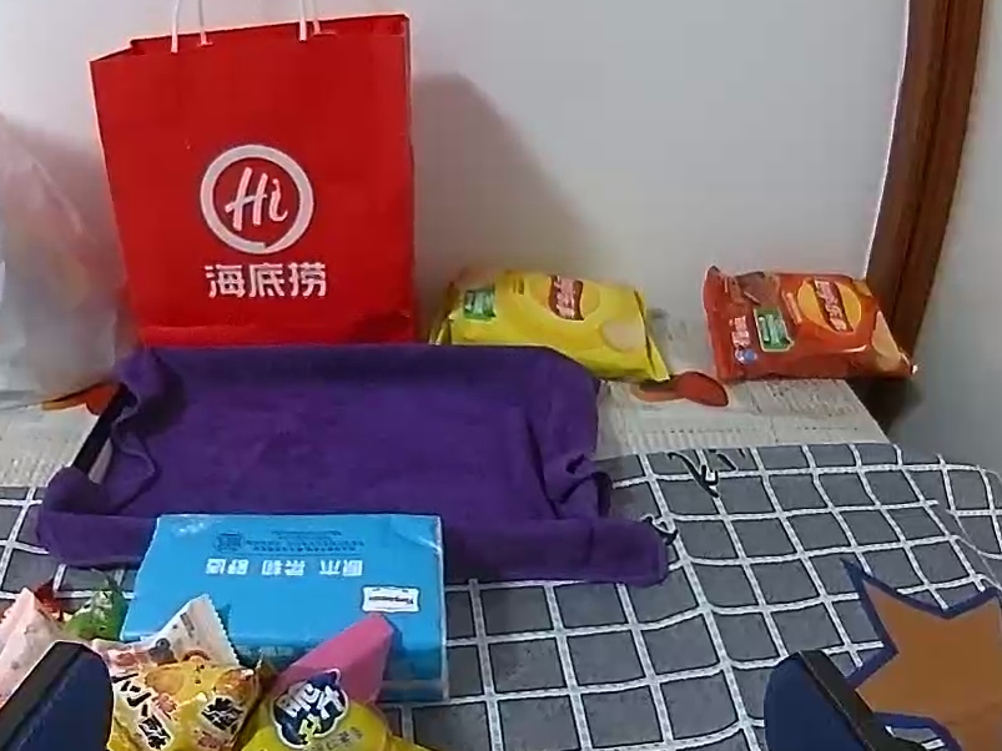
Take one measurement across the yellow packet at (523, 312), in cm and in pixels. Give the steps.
True span ≈ 17.1 cm
Endpoints: (447, 296), (651, 340)
Apparent span = √((651 − 447)² + (340 − 296)²) = 209 px
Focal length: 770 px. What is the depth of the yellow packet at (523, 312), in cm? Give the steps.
Distance = focal length × true span / apparent span = 770 × 17.1 / 209 = 63.0 cm
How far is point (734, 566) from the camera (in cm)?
43.9
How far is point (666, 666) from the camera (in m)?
0.382
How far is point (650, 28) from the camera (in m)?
0.552
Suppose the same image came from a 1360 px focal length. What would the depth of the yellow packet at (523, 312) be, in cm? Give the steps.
Distance = focal length × true span / apparent span = 1360 × 17.1 / 209 = 111.3 cm
